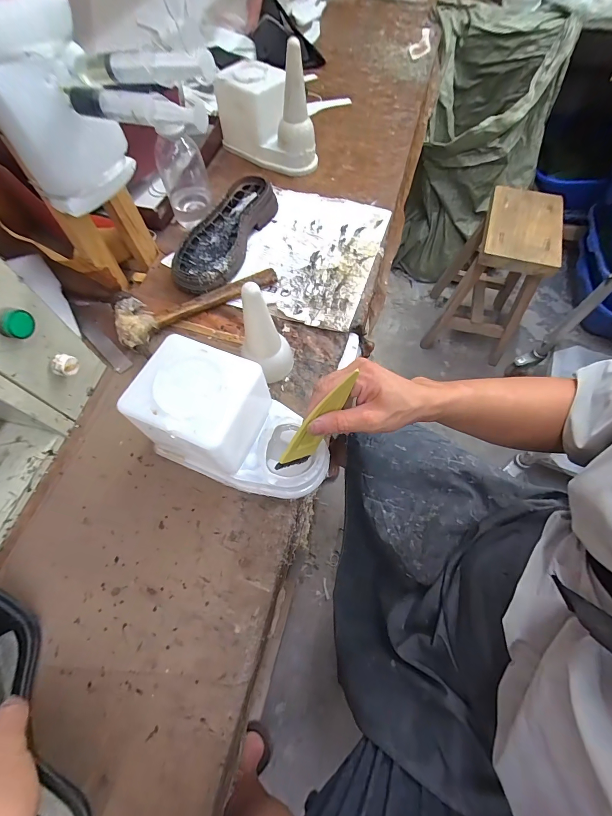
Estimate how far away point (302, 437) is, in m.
0.324
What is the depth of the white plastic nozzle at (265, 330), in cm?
39.7
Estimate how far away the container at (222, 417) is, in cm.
35.8
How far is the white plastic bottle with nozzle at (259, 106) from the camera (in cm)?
61.2
